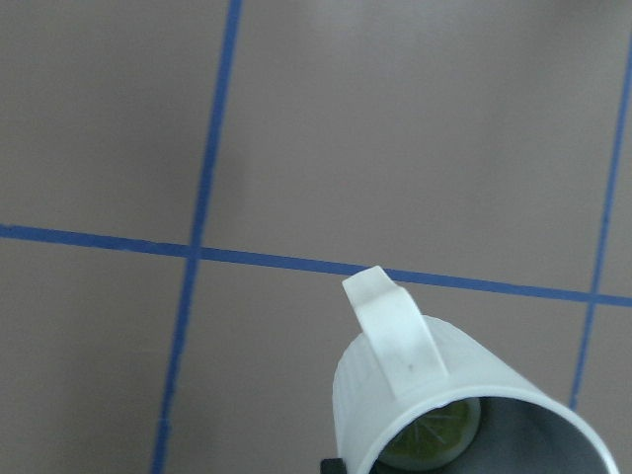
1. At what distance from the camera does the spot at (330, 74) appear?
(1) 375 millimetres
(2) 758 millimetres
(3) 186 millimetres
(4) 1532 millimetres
1
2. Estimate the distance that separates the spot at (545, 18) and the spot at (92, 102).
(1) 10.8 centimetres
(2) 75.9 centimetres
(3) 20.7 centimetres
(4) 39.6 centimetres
4
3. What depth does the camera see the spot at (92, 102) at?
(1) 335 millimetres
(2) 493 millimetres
1
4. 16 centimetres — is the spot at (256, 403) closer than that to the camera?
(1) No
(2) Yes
1
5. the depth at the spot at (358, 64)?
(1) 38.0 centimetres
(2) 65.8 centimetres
1
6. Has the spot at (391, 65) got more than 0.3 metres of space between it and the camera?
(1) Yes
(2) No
1
